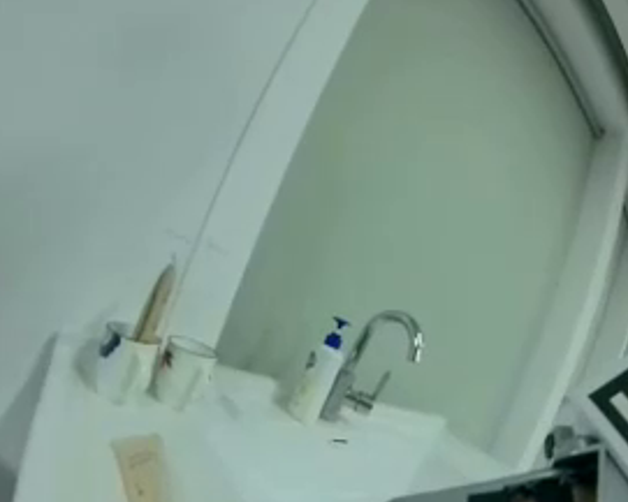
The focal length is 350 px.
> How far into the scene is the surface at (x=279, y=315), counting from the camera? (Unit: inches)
That's 31.0 in.
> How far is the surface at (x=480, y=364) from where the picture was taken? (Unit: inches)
Maybe 49.3 in.
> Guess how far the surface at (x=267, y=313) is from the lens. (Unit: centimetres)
The depth is 77.3 cm.
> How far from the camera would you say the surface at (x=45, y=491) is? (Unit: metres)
0.170 m.
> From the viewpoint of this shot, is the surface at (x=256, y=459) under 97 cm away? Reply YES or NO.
YES
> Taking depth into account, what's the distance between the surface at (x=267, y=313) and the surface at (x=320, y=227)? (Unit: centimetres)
Somewhere around 23.6 cm.
